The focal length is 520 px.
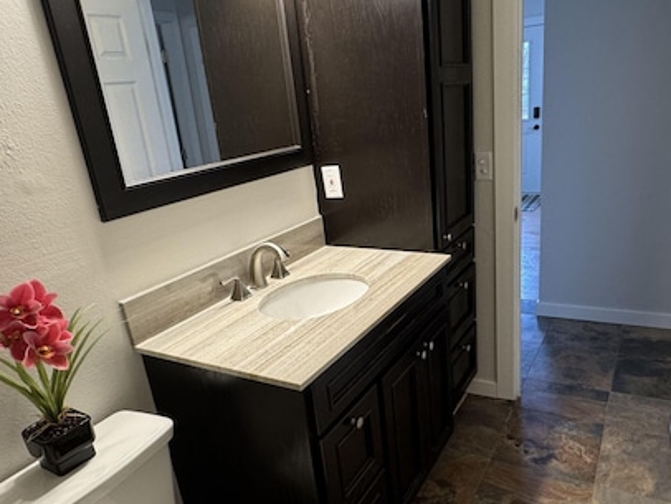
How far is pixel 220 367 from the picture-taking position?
1.23 m

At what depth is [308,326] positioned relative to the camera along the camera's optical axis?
54.4 inches

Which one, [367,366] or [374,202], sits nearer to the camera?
[367,366]

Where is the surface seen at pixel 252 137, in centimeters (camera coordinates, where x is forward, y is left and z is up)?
(173, 26, 36)

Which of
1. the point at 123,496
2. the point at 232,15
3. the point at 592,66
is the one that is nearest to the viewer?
the point at 123,496

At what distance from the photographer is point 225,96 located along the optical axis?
5.42ft

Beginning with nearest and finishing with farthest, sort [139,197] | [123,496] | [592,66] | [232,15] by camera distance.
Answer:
[123,496], [139,197], [232,15], [592,66]

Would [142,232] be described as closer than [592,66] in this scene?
Yes

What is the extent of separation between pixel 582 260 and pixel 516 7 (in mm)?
1623

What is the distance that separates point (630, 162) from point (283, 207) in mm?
1941

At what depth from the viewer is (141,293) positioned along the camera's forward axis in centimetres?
140

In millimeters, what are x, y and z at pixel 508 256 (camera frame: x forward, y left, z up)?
(2127, -728, -23)

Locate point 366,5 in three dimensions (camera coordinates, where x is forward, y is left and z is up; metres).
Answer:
(1.72, -0.11, 0.79)

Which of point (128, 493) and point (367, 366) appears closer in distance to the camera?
point (128, 493)

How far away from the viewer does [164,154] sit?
146 centimetres

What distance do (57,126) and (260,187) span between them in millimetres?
654

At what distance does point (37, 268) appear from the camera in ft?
3.94

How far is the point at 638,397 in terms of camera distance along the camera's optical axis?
7.25 ft

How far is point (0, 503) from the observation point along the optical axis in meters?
1.03

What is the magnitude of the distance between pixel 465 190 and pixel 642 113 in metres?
1.26

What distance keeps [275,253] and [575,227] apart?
198cm

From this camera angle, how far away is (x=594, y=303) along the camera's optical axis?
2972 mm

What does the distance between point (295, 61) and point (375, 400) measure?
117 centimetres
